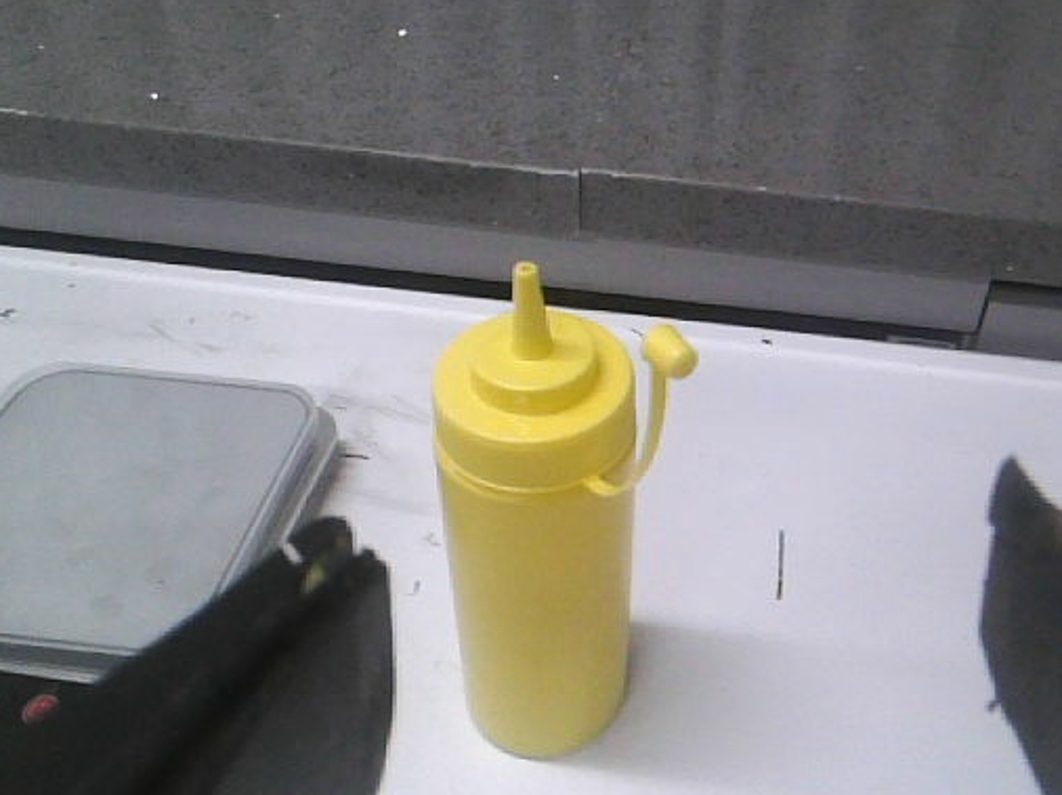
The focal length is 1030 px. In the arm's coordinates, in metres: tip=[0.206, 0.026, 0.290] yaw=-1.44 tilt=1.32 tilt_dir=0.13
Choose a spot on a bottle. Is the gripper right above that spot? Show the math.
Bottle: pixel (532, 389)
Where the gripper would land: below the picture
Gap right in the picture ≈ -0.039 m
Gap up in the picture ≈ 0.144 m
Picture right, in the arm's axes = (cos(yaw), sin(yaw)) = (cos(-1.44), sin(-1.44)) = (0.130, -0.991)
Picture up, in the arm's axes = (-sin(yaw), cos(yaw)) = (0.991, 0.130)
Move = gap right · picture right + gap up · picture up = -0.039 · (0.130, -0.991) + 0.144 · (0.991, 0.130) = (0.138, 0.057) m
Target = tip + move = (0.206, 0.026) + (0.138, 0.057) = (0.344, 0.083) m
Length of the move = √(0.138² + 0.057²) = 0.149 m
Lined up (within 0.02 m)? 0.149 ≥ 0.02, so no
